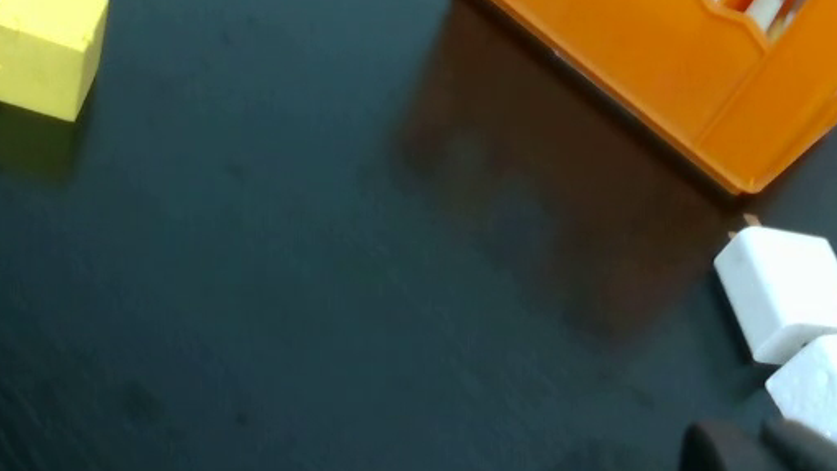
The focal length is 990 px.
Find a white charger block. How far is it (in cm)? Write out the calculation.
Position in the image: (783, 279)
Opposite edges: (765, 228), (812, 340)
Apparent span = sqrt((812 - 765)^2 + (340 - 228)^2) = 121 px
True span: about 5.1 cm
Distance = focal length * true span / apparent span = 990 * 5.1 / 121 = 41.7 cm
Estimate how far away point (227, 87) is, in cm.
40.2
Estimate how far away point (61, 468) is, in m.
0.277
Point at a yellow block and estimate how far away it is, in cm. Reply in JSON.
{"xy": [43, 25], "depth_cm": 34.0}
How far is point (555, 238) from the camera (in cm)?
41.1
